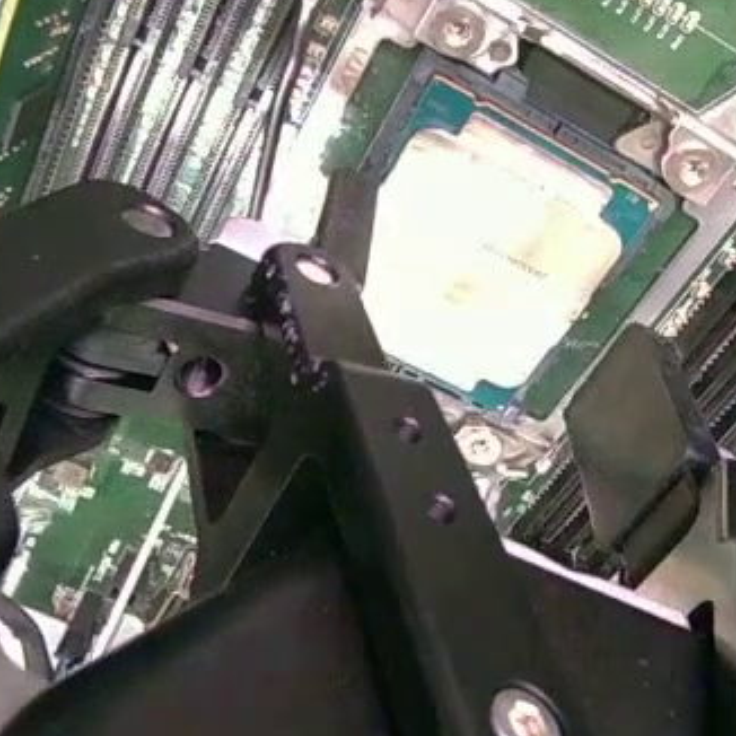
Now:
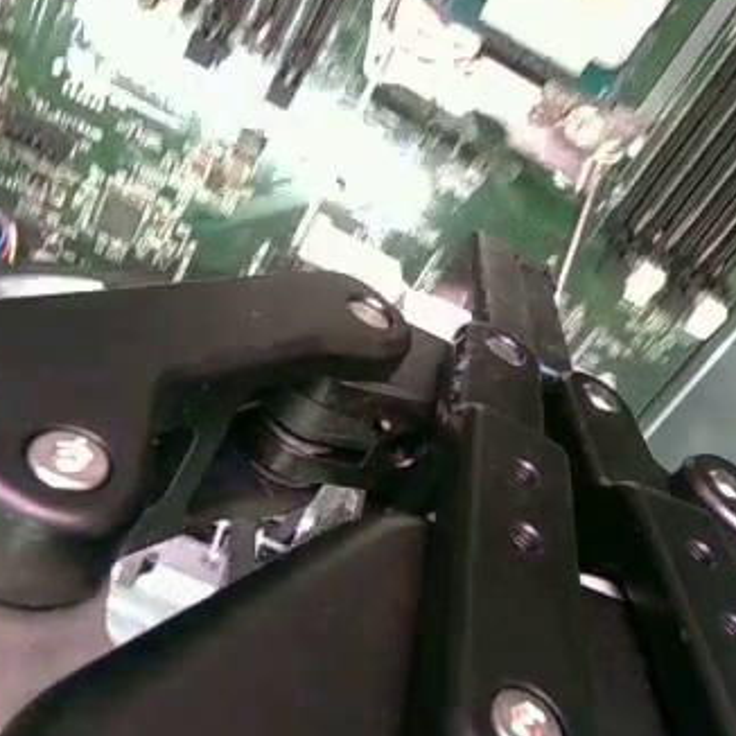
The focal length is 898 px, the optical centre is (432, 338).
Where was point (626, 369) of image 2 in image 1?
hidden
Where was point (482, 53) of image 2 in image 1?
hidden
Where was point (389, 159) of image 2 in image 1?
hidden
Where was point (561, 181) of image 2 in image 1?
hidden
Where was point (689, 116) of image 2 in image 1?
hidden
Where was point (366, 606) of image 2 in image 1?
on the gripper
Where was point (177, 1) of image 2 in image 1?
out of view
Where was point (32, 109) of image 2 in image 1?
out of view
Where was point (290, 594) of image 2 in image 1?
on the gripper
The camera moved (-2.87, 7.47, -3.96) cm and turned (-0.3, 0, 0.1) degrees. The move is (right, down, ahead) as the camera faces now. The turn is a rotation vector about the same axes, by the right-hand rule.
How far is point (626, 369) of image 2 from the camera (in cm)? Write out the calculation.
Match in image 1: hidden, so can't triangulate
Depth by eye ≈ 27.1 cm
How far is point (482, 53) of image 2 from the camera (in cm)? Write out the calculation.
Match in image 1: hidden, so can't triangulate
Depth by eye ≈ 22.0 cm
